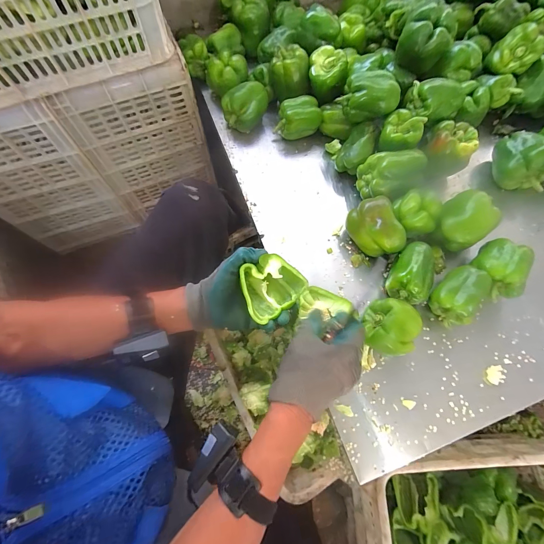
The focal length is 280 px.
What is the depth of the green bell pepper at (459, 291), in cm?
47.1
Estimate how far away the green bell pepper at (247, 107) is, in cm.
62.5
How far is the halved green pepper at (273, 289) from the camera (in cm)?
44.4
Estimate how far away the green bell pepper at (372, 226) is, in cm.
51.0
